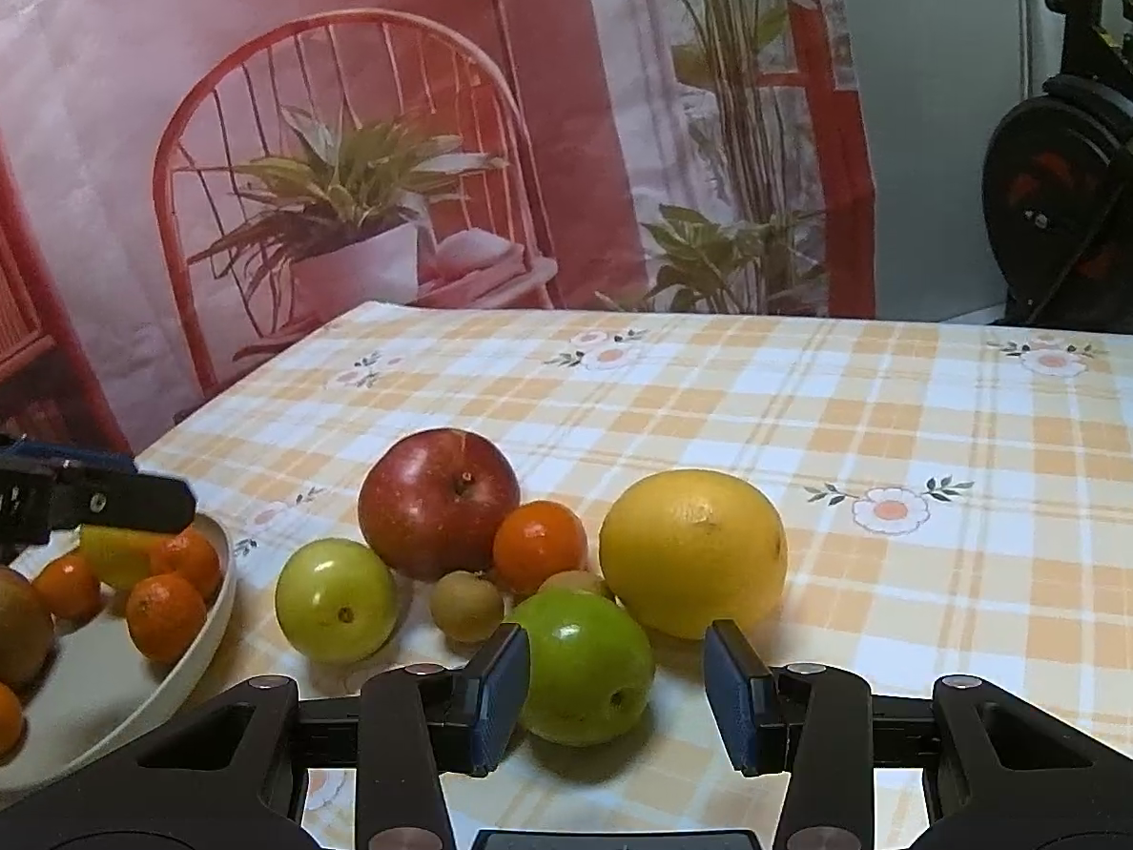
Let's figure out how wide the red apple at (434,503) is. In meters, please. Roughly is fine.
0.05 m.
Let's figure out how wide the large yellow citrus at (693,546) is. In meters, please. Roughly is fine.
0.06 m.
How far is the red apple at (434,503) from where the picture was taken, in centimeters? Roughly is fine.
26 cm.
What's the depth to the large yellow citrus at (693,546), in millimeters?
204 mm.
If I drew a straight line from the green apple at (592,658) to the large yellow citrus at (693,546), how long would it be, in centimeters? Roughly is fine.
4 cm.
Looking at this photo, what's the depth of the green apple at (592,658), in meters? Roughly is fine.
0.19 m.
